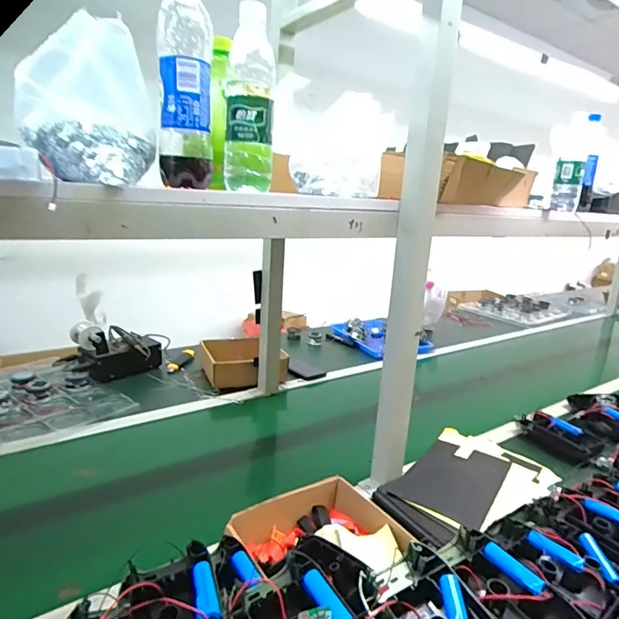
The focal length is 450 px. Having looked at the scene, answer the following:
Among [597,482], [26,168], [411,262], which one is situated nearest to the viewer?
[26,168]

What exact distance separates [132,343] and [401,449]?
2.646 feet

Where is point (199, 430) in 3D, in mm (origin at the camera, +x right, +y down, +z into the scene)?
(-265, 293, 1100)

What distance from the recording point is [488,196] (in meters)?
0.834

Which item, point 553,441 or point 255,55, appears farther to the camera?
point 553,441

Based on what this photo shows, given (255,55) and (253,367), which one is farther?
(253,367)

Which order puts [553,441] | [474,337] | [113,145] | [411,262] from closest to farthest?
[113,145] → [411,262] → [553,441] → [474,337]

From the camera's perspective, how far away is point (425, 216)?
0.702m

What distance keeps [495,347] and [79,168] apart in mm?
1666

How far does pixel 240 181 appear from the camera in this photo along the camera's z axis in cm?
61.2

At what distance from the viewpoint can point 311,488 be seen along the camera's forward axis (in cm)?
69.2

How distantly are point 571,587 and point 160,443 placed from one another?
2.687ft

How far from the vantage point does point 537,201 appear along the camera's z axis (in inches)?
42.55

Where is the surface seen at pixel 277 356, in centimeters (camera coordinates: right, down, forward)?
(-8.0, 12.0, 115.6)

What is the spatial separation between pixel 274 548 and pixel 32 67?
2.118 feet

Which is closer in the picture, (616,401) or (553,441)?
(553,441)

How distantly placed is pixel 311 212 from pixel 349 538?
445 mm

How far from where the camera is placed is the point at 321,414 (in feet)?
4.021

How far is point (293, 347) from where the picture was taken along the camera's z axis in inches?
62.61

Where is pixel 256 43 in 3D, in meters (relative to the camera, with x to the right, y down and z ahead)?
(-0.067, -0.336, 0.571)

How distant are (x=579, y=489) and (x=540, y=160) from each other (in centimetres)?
85.8

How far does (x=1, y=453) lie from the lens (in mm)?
858

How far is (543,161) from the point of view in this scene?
4.031 ft
